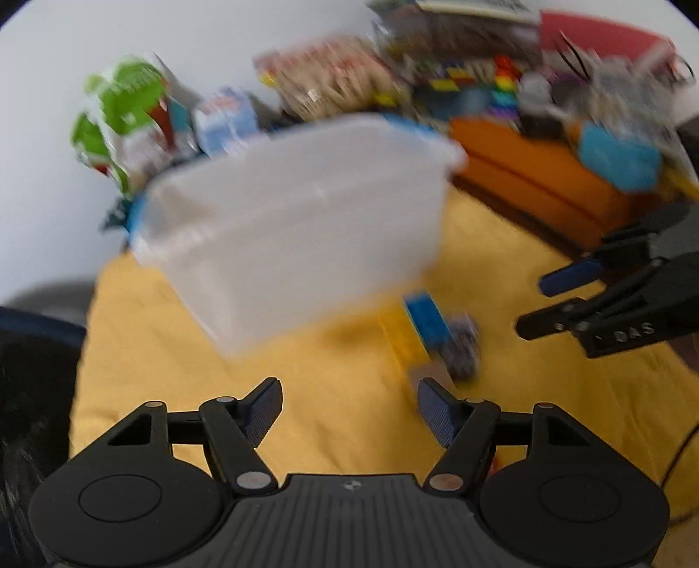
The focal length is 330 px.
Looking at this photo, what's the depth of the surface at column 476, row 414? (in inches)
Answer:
Looking through the camera, the surface at column 476, row 414 is about 3.5in away.
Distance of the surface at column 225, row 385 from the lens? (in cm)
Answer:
The z-distance from the camera to the surface at column 225, row 385 is 25.9cm.
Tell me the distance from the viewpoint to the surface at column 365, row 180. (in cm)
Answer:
The depth of the surface at column 365, row 180 is 20.9cm.
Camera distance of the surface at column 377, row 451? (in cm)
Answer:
The estimated depth of the surface at column 377, row 451 from the camera is 20.9cm.
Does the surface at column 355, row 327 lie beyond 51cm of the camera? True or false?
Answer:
False.
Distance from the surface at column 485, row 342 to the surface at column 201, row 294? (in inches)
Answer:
The direct distance between the surface at column 201, row 294 and the surface at column 485, row 342 works out to 9.1in.
